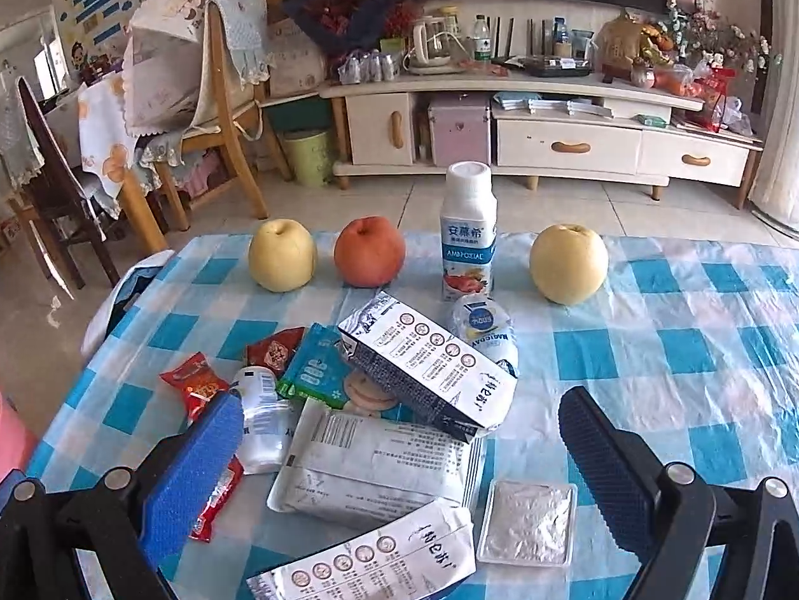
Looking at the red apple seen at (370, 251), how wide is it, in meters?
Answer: 0.076
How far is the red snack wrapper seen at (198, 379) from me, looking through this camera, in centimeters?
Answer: 32.1
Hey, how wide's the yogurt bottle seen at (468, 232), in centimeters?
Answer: 5.0
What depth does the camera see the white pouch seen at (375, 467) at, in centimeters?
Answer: 24.8
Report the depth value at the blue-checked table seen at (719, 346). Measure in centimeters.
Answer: 29.8
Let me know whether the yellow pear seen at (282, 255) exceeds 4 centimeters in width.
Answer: yes
